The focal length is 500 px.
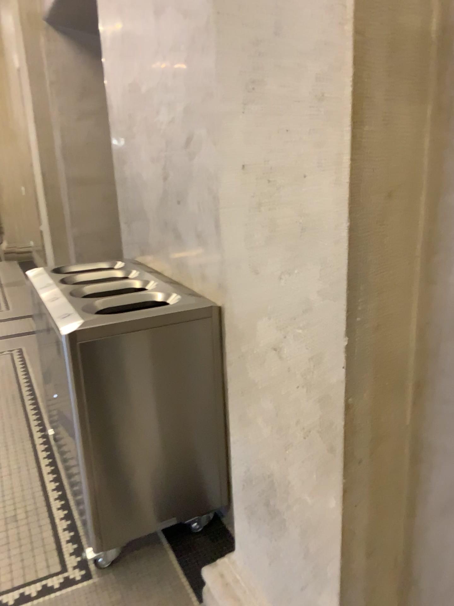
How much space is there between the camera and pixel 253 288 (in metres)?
1.26

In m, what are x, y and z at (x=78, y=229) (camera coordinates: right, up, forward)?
(-1.43, 0.68, 4.77)

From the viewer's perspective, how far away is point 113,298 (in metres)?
2.01

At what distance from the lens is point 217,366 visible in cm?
197

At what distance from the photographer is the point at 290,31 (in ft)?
3.13

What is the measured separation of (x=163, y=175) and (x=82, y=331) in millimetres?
869

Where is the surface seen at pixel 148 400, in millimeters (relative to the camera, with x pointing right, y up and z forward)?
(-292, -365, 1853)

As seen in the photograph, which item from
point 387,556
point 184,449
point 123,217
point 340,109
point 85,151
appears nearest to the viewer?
point 340,109

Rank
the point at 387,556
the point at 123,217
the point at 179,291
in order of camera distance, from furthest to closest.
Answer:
1. the point at 123,217
2. the point at 179,291
3. the point at 387,556

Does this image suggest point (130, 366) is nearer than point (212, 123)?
No

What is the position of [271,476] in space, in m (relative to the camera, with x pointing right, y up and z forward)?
(0.12, -0.46, 1.34)

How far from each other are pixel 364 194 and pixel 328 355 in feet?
1.07

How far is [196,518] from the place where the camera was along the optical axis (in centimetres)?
212

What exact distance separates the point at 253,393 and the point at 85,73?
3.95m

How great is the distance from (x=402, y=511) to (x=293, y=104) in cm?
92

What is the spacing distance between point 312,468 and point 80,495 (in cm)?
162

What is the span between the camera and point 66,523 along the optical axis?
2.22 meters

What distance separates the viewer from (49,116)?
4.52 meters

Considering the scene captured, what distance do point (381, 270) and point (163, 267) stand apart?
61.7 inches

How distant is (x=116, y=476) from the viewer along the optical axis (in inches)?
73.3

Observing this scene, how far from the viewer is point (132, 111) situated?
2.47 m

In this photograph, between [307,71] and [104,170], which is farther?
[104,170]

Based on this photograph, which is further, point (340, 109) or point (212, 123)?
point (212, 123)
